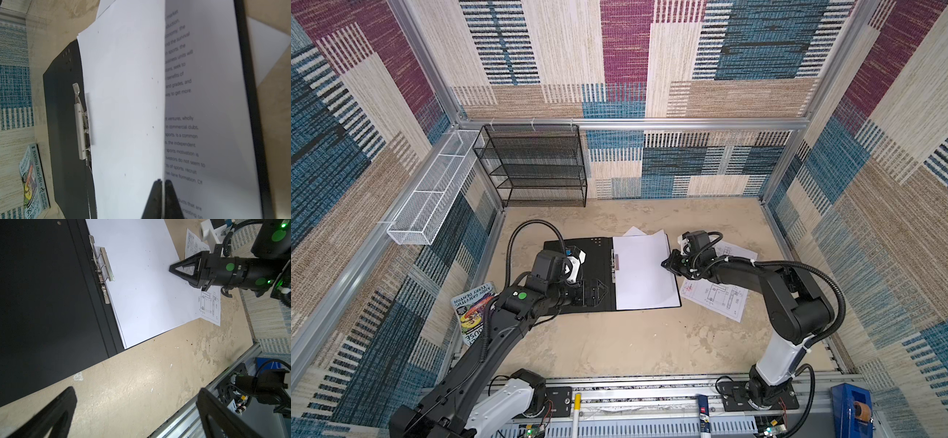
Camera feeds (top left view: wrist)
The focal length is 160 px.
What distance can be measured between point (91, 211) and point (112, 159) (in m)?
0.123

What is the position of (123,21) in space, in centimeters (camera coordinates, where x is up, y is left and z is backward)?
(8.8, 2.3, -17.0)

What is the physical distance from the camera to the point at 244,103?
0.091 m

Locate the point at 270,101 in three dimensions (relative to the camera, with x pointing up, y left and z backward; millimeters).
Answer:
(4, -71, -84)

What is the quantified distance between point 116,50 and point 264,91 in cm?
15.0

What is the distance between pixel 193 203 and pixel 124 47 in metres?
0.150

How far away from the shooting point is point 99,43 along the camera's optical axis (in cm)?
20.9

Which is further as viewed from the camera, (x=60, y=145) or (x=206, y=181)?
(x=60, y=145)

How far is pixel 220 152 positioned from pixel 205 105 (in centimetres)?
3.1

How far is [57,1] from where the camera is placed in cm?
33.3

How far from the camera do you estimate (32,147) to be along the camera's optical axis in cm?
56.5

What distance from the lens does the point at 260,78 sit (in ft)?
0.282

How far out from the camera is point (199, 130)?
116mm

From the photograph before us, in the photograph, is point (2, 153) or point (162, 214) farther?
point (2, 153)

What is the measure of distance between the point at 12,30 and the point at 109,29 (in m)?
0.645

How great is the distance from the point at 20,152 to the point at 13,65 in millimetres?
294

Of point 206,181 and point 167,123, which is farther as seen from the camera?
point 167,123

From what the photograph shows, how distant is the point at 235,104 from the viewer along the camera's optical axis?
0.095 meters

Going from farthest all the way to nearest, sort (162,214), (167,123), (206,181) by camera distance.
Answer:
(167,123)
(206,181)
(162,214)

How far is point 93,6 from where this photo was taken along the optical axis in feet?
0.735

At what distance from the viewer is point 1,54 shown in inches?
23.89

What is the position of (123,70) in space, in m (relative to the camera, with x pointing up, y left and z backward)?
(0.040, 0.023, -0.177)

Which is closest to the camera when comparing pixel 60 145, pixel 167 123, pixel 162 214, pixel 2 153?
pixel 162 214
